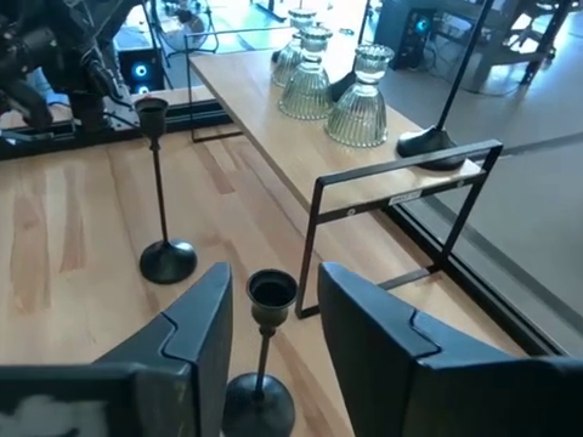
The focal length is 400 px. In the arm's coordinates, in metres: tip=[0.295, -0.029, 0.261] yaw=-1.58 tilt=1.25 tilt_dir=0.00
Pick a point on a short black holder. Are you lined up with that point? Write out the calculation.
Short black holder: at (271, 291)
Spot straight below the gripper: below the image
Gap right in the image ≈ 0.004 m
Gap up in the image ≈ 0.095 m
Image right, in the arm's axes = (cos(yaw), sin(yaw)) = (cos(-1.58), sin(-1.58)) = (-0.009, -1.000)
Image up, in the arm's axes = (-sin(yaw), cos(yaw)) = (1.000, -0.009)
Move = gap right × image right + gap up × image up = 0.004 × (-0.009, -1.000) + 0.095 × (1.000, -0.009) = (0.095, -0.005) m
Goal = tip + move = (0.295, -0.029) + (0.095, -0.005) = (0.390, -0.034) m
Distance to move = √(0.095² + (-0.005)²) = 0.095 m
Lined up (within 0.02 m)? 0.095 ≥ 0.02, so no
